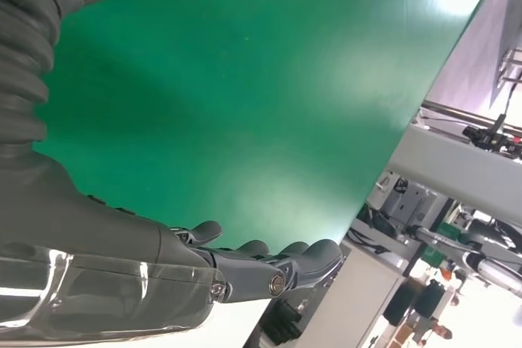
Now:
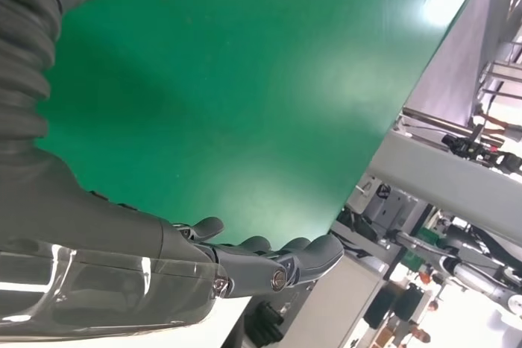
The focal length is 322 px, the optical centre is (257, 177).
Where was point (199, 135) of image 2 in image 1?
[217, 138]
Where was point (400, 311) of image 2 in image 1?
[421, 308]
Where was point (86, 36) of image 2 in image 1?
[99, 41]
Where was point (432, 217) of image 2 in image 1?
[452, 212]
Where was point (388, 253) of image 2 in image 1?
[407, 249]
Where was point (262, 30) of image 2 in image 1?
[279, 26]
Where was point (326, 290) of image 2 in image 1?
[344, 287]
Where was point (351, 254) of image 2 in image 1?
[369, 250]
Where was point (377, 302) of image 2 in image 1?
[397, 298]
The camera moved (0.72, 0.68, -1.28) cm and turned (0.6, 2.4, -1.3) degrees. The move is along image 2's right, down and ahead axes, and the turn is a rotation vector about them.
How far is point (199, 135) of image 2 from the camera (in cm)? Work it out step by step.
In image 1: (217, 138)
Lens distortion: small
With the camera's turn undone = (217, 138) rotated by (-0.6, -2.4, 1.3) degrees = (204, 140)
Disparity in x = 204 - 199 = 5 px, too small to triangulate
Depth ~ 34.0 cm
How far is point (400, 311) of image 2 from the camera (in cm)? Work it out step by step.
In image 1: (421, 308)
Lens distortion: small
With the camera's turn undone = (421, 308) rotated by (-0.6, -2.4, 1.3) degrees = (402, 313)
Disparity in x = 402 - 400 = 2 px, too small to triangulate
Depth ~ 218.6 cm
